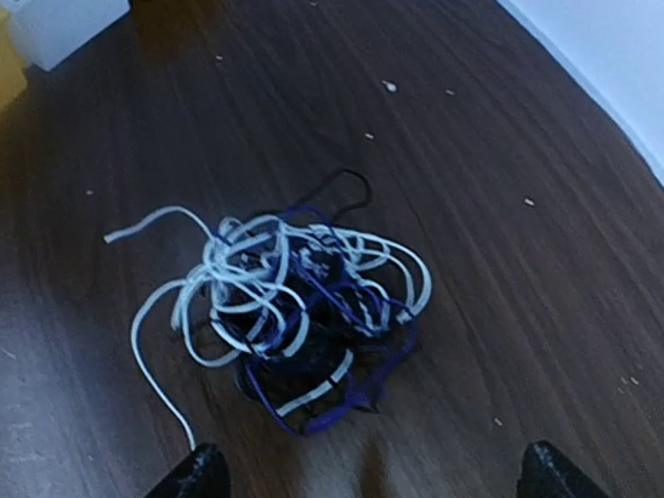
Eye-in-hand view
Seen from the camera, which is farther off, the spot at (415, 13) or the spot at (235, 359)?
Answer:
The spot at (415, 13).
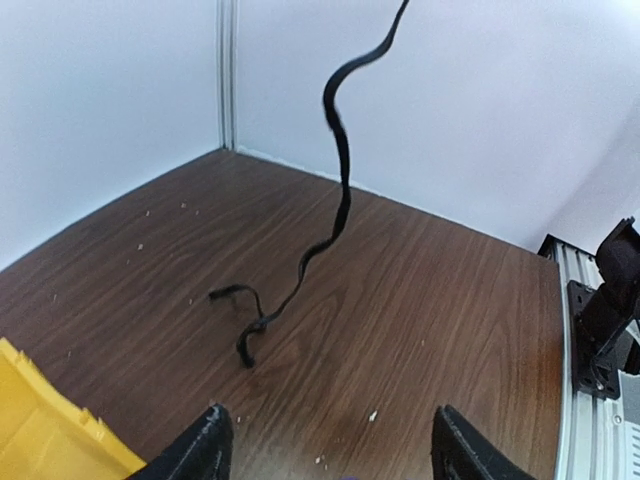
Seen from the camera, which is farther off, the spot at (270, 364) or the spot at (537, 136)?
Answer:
The spot at (537, 136).
